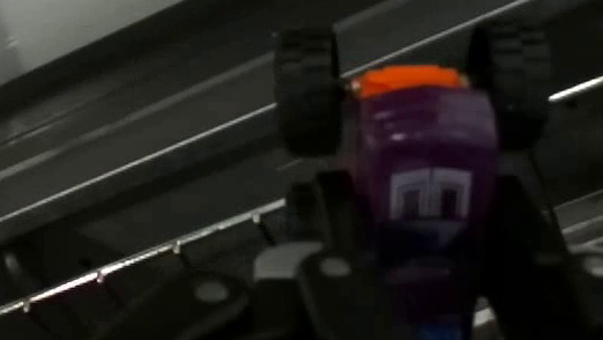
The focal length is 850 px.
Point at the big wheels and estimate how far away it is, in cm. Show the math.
Pixel: (306, 93)
Edge pixels: (273, 96), (346, 88)
Size in pixels = sqrt((346 - 273)^2 + (96 - 88)^2) = 73 px
Actual size: about 1.4 cm
Depth = focal length * actual size / size in pixels = 850 * 1.4 / 73 = 16.3 cm
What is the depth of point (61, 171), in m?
0.276
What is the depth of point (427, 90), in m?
0.146
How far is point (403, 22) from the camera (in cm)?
25.1
